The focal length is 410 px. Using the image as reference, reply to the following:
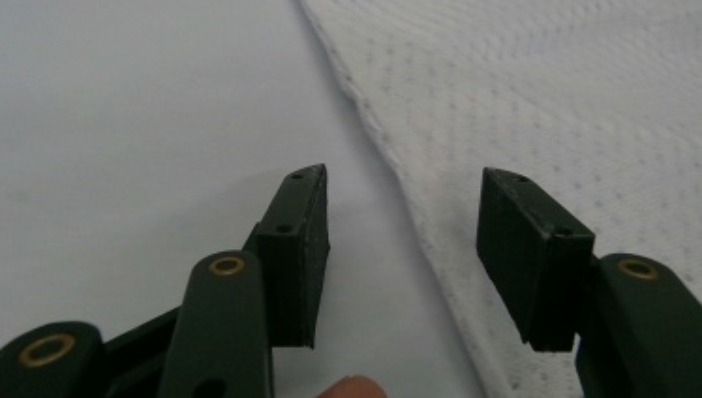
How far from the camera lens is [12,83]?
12.9cm

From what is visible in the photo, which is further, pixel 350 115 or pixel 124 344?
pixel 350 115

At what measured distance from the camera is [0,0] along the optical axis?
14.2 centimetres

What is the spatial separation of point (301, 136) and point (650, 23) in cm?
17.1

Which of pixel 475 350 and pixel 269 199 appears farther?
pixel 269 199

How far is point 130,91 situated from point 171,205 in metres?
0.045

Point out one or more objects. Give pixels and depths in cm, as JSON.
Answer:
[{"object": "hem", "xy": [389, 156], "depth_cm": 11.7}]

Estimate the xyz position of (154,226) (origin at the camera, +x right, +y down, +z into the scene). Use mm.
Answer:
(-54, 7, 114)

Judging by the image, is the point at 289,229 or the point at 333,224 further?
the point at 333,224

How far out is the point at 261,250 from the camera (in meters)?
0.071

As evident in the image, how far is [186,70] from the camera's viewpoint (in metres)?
0.139

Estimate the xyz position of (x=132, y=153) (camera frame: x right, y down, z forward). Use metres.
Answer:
(-0.065, -0.014, 0.123)

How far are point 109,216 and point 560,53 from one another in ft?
0.569

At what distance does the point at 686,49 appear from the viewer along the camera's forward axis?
0.573 ft

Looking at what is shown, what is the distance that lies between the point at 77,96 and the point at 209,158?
0.156 ft

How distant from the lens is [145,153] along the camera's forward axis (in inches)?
4.88

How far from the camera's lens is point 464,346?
93 millimetres

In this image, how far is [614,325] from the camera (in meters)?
0.060
